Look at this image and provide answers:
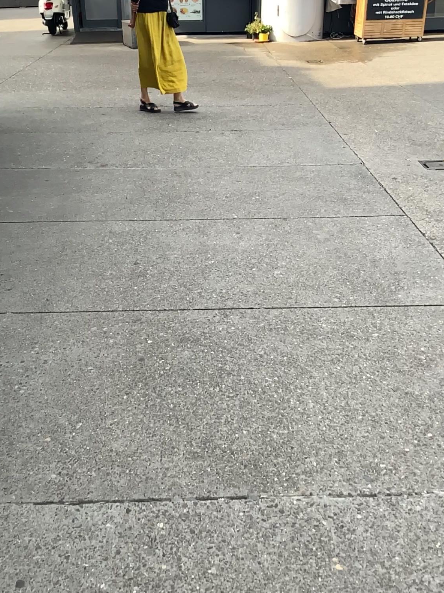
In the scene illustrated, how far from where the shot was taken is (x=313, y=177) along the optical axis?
4534 mm

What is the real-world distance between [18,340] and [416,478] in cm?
164

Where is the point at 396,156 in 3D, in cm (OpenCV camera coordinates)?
(138, -110, 499)

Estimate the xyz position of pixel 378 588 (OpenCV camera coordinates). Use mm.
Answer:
(388, 723, 1589)

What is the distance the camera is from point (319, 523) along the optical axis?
5.80ft

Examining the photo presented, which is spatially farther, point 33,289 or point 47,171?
point 47,171

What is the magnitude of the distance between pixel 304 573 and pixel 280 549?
0.09 meters

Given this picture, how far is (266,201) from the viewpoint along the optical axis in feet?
13.5

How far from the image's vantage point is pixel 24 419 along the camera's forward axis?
7.06 ft

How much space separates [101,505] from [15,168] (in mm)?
3547

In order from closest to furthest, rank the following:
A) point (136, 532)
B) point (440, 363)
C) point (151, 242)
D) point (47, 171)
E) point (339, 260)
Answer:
1. point (136, 532)
2. point (440, 363)
3. point (339, 260)
4. point (151, 242)
5. point (47, 171)

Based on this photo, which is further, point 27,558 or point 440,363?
point 440,363

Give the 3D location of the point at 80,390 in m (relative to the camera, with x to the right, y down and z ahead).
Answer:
(-0.52, 0.34, 2.31)

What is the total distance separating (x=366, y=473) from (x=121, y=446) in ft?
2.54

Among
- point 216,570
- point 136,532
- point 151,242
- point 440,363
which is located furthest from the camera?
point 151,242

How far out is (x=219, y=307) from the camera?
285 centimetres

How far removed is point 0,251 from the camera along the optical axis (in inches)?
135

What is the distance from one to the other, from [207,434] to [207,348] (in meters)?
0.52

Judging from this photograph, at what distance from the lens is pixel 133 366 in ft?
8.01

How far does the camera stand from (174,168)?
472 cm

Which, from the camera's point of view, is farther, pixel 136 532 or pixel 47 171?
pixel 47 171

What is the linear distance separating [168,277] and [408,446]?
1496 millimetres

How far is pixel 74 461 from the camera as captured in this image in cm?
198
